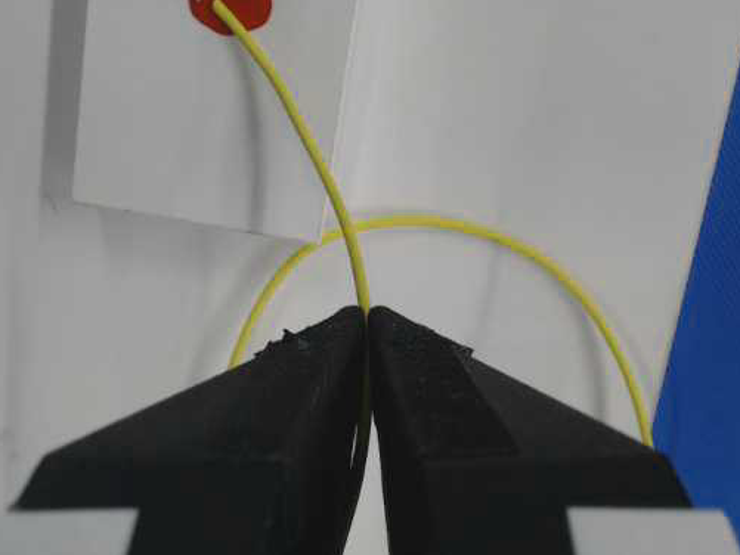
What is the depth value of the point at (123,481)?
7.3cm.

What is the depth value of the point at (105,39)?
19.1cm.

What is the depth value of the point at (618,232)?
22.0cm.

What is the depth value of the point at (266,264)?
21.8cm.

